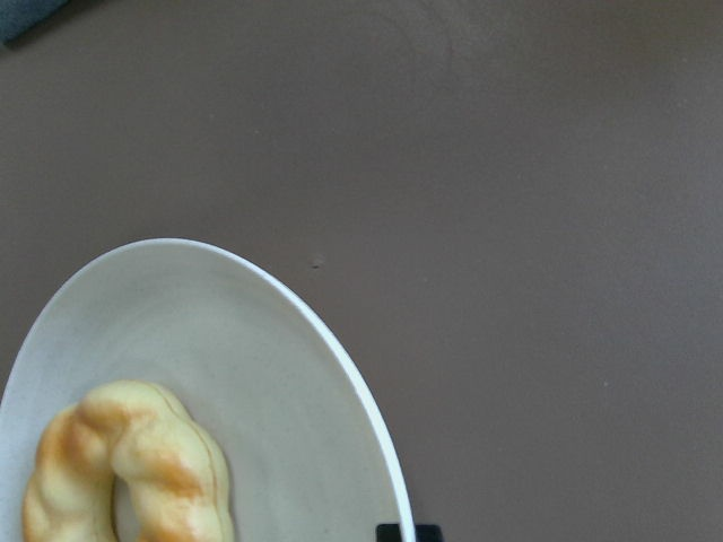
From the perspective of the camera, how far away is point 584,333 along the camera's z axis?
198 millimetres

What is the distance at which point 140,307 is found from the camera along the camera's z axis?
0.21 metres

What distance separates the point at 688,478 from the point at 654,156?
118mm

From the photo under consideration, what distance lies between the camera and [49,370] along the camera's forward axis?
0.738 feet

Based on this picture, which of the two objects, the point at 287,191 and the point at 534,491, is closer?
the point at 534,491

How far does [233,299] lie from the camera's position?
7.66 inches

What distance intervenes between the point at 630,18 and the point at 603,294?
10.7 cm

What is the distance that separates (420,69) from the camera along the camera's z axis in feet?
0.71

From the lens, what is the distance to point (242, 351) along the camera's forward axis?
0.643 ft

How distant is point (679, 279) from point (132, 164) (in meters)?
0.24

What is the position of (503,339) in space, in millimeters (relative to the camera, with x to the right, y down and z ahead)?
(55, 27, 204)

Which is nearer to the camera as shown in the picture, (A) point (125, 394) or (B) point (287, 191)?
(A) point (125, 394)

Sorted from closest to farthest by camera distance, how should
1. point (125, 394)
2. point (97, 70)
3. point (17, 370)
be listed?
point (125, 394) < point (17, 370) < point (97, 70)

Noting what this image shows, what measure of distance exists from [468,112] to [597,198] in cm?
6.0

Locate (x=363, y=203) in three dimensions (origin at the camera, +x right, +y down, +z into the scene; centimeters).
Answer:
(0.0, -2.8, 21.9)

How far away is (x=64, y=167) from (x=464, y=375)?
0.690 ft

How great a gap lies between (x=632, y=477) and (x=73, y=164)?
27.6 cm

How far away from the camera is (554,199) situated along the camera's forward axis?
0.20 meters

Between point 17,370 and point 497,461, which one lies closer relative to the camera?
point 497,461

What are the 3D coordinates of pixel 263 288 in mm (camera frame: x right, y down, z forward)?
(-36, 7, 188)

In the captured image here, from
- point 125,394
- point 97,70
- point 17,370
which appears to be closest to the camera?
point 125,394

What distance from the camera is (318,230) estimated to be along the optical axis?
0.730 feet

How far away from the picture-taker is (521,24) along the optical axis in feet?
0.69
